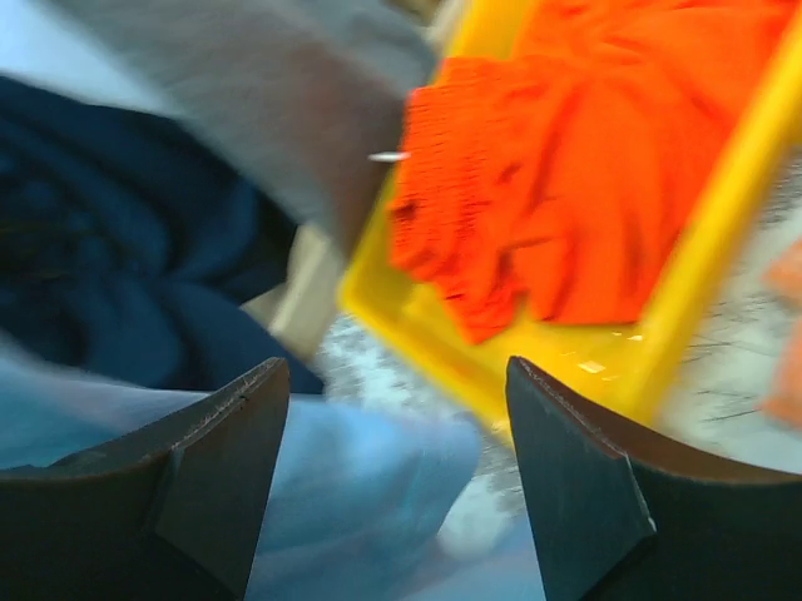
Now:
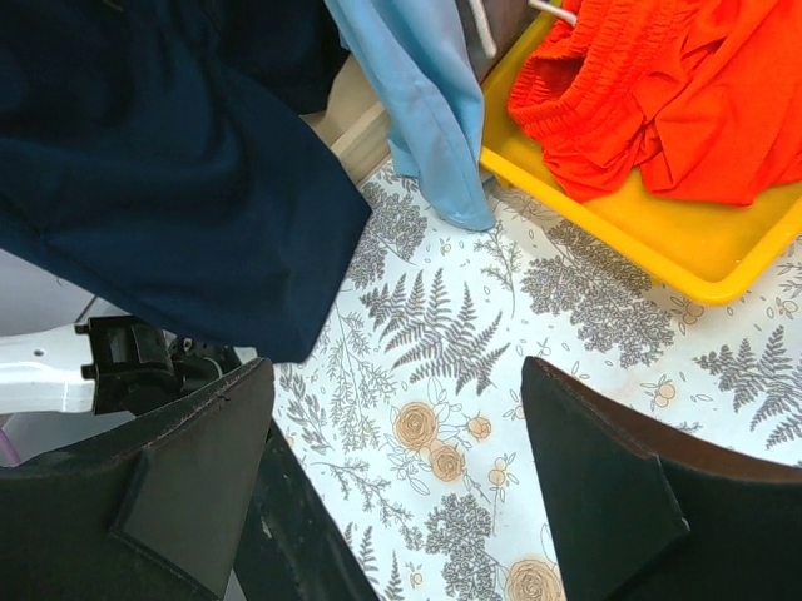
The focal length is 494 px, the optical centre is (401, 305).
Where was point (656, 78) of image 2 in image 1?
[489, 205]
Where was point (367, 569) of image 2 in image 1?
out of view
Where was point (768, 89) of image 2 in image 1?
[593, 192]
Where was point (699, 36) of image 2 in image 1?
[503, 159]
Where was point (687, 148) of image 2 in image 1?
[545, 270]
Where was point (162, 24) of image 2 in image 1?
[106, 268]
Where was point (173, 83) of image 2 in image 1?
[119, 314]
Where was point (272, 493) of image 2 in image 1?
out of view
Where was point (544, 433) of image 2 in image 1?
on the gripper
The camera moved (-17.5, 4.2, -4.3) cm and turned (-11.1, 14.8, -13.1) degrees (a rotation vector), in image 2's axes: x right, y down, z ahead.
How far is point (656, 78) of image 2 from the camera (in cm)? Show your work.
Same point in image 1: (489, 205)
Lens distortion: small
Without the rotation = (489, 205) rotated by (11.1, -14.8, 13.1) degrees = (395, 112)
Disparity in x = 395 - 656 = -261 px
Pixels from centre = 395 - 401 = -6 px
Depth = (focal length * move right - pixels from centre * move ahead) / disparity = (494 * (-17.5) - (-6) * (-4.3)) / (-261) = (-8645 - 25.8) / (-261) = -8670.8 / (-261) = 33.2 cm
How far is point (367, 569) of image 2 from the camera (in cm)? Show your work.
Same point in image 1: out of view, so can't triangulate
Depth: about 40.3 cm
